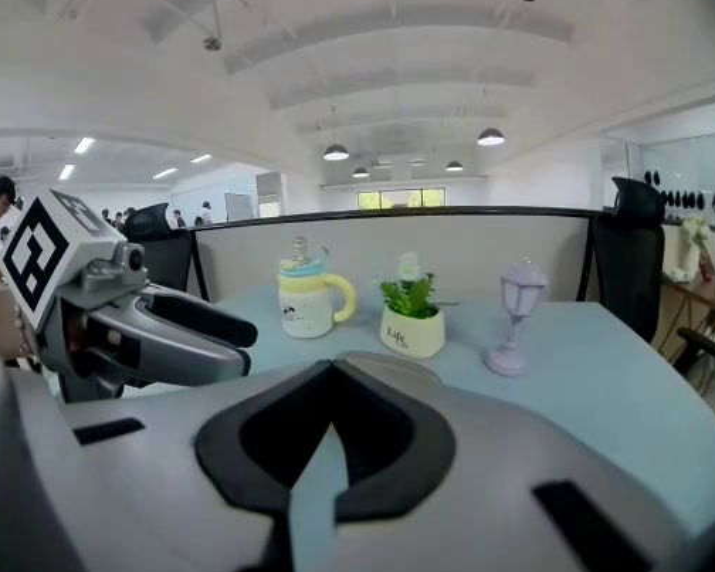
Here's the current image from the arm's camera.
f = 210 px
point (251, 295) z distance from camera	69 cm
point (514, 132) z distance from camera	355 cm
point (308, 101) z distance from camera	329 cm
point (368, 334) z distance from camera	47 cm
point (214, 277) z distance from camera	93 cm
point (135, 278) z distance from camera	11 cm
